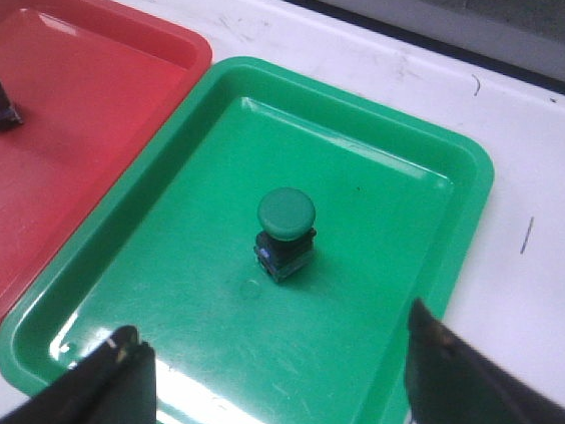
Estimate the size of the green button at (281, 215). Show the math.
Real span: about 3.6 cm
Opposite edges: (262, 226), (311, 201)
Apparent span = sqrt((311 - 262)^2 + (226 - 201)^2) = 55 px
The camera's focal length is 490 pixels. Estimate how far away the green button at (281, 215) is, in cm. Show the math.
Distance = focal length * real span / apparent span = 490 * 3.6 / 55 = 32.1 cm
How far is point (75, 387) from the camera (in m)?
0.08
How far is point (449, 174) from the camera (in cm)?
41.4
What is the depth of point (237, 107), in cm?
45.7
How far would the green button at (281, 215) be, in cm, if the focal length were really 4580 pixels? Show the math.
Distance = focal length * real span / apparent span = 4580 * 3.6 / 55 = 299.8 cm
